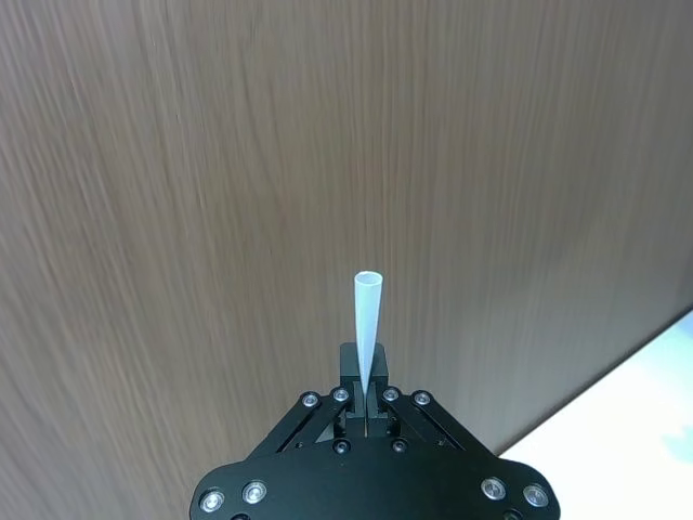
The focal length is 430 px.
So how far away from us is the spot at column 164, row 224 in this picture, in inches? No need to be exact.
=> 7
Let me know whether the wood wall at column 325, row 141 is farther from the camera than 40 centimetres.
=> No
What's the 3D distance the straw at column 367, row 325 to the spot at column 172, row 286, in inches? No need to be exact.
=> 3
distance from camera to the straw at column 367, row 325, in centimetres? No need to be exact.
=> 16
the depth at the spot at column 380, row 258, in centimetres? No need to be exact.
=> 25
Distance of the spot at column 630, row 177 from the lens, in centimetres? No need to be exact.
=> 39
